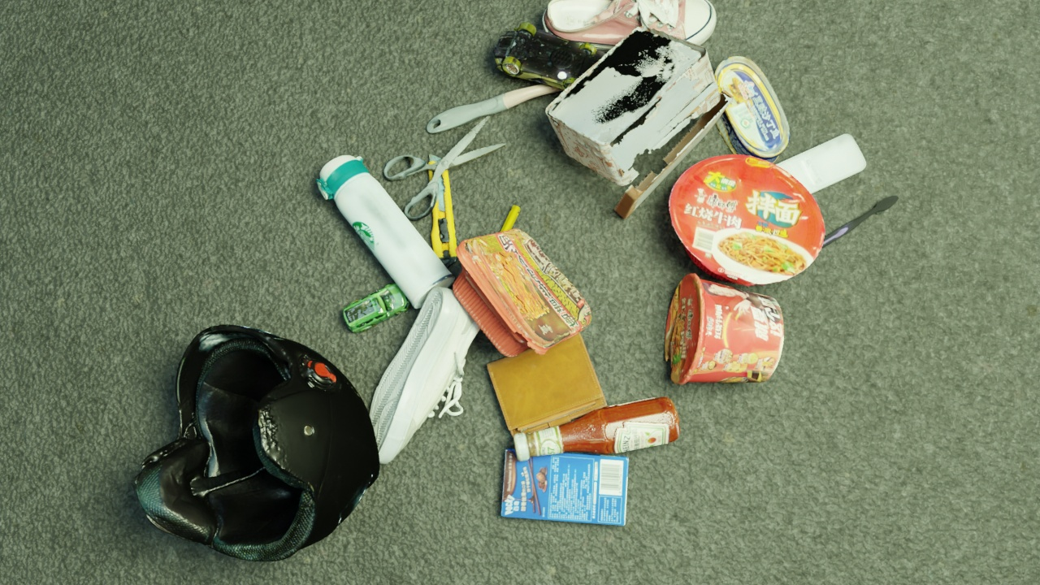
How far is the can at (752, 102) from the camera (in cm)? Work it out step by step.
Opposite edges: (722, 60), (774, 161)
Physical size across the view: about 15.1 cm
Size in pixels = sqrt((774 - 722)^2 + (161 - 60)^2) = 114 px
Focal length: about 750 px
Depth = focal length * physical size / size in pixels = 750 * 15.1 / 114 = 99.3 cm
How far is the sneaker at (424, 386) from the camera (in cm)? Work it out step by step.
Opposite edges: (466, 311), (381, 463)
Physical size across the view: about 22.3 cm
Size in pixels = sqrt((466 - 381)^2 + (463 - 311)^2) = 174 px
Depth = focal length * physical size / size in pixels = 750 * 22.3 / 174 = 96.1 cm
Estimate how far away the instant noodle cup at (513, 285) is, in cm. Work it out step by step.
Opposite edges: (467, 239), (555, 345)
Physical size across the view: about 17.1 cm
Size in pixels = sqrt((555 - 467)^2 + (345 - 239)^2) = 138 px
Depth = focal length * physical size / size in pixels = 750 * 17.1 / 138 = 92.9 cm
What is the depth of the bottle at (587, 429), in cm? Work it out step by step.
Opposite edges: (515, 449), (678, 417)
Physical size across the view: about 20.8 cm
Size in pixels = sqrt((678 - 515)^2 + (449 - 417)^2) = 166 px
Depth = focal length * physical size / size in pixels = 750 * 20.8 / 166 = 94.0 cm
